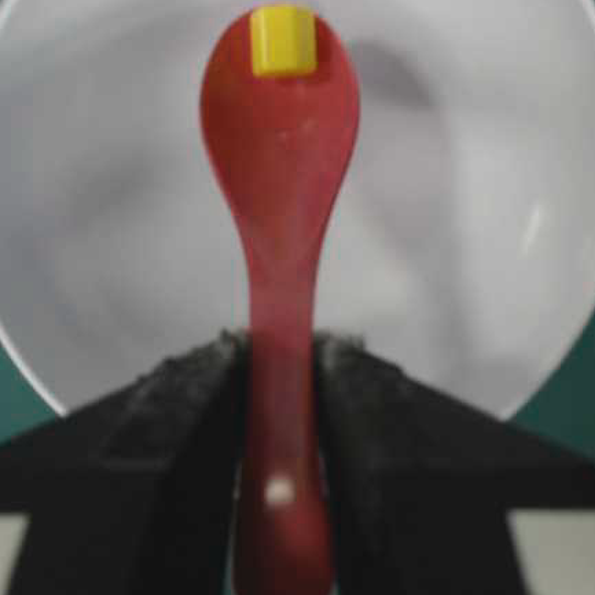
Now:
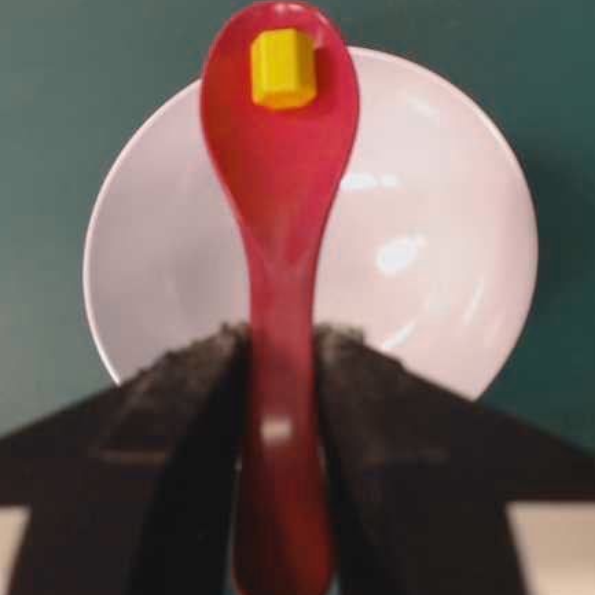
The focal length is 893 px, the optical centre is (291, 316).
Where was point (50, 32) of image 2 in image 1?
out of view
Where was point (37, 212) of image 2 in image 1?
out of view
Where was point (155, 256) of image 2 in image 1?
[69, 150]
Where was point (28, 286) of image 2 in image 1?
out of view
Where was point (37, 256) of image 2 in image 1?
out of view
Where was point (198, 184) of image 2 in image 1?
[122, 38]
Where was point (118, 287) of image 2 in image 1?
[16, 210]
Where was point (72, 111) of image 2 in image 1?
out of view
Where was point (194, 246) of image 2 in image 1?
[124, 127]
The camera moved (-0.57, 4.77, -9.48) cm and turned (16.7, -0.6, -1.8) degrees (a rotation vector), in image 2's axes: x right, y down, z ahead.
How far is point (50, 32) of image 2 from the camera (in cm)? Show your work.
Match in image 1: out of view, so can't triangulate
Depth ≈ 43.5 cm
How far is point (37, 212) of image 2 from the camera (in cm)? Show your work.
Match in image 1: out of view, so can't triangulate
Depth ≈ 40.0 cm
